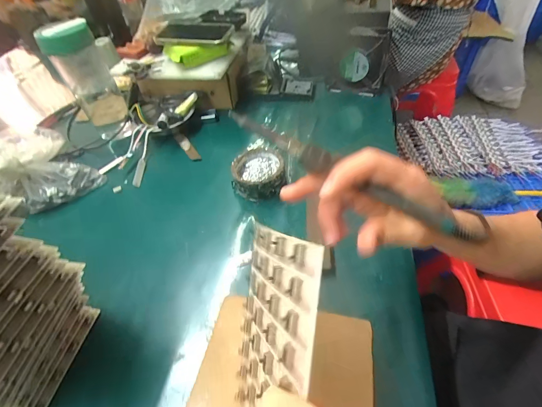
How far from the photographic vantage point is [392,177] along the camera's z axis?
202mm

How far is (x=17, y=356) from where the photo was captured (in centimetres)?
22.4

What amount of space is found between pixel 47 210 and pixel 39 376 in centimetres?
28.9

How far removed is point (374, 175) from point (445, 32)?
1090 millimetres

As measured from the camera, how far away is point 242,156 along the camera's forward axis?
467 millimetres

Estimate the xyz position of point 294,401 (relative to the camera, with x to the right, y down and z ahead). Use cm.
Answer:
(1.3, 10.6, 15.4)

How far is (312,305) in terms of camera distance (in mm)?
165

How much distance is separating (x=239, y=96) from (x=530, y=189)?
2.822 feet

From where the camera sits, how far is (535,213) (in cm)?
32.4

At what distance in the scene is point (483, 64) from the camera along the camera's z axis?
170.1 cm

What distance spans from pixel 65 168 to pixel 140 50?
32.8cm

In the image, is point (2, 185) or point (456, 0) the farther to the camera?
point (456, 0)

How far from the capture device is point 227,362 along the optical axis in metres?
0.303

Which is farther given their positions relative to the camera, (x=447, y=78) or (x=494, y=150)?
(x=447, y=78)

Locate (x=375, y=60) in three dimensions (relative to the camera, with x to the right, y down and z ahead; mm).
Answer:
(205, -282, 564)

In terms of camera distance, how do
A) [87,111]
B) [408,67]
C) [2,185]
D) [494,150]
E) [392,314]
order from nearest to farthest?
[392,314]
[2,185]
[87,111]
[494,150]
[408,67]

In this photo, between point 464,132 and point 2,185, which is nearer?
point 2,185

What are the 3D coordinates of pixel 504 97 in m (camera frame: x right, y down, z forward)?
(1.391, -0.631, 1.708)

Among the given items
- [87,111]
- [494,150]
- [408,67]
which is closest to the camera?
[87,111]

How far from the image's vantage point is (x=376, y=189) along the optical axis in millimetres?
204

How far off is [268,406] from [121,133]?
23.49 inches

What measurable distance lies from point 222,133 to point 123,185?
226 mm

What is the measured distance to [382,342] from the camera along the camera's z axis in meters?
0.306
